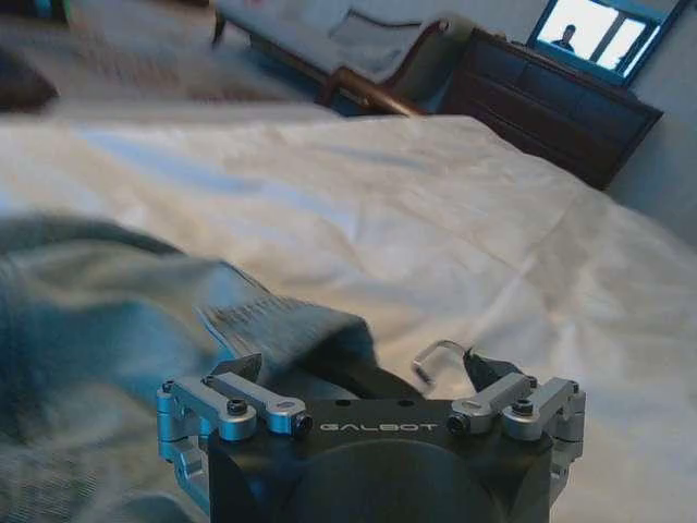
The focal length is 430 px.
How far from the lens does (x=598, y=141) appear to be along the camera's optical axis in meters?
2.475

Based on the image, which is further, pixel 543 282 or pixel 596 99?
pixel 596 99

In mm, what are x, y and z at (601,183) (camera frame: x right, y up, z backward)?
(1555, 481, -2528)

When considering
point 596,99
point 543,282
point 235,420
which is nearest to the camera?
point 235,420

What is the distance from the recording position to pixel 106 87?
2.147 meters

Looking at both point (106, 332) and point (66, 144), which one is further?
point (66, 144)

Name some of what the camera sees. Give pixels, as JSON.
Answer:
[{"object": "thin black hanger", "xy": [476, 365]}]

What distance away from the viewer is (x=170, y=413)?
0.132 m

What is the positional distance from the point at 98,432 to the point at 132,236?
15.8cm

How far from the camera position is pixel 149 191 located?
433 mm

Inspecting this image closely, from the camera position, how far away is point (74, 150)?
423 millimetres

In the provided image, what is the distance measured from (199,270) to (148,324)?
70 millimetres

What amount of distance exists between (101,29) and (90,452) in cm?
340.0

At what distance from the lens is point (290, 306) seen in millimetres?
319

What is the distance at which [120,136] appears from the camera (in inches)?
18.93

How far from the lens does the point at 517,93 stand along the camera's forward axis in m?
2.600

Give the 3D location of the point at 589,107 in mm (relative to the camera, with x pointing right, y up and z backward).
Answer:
(1436, 909, -2446)

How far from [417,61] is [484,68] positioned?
16.44 inches
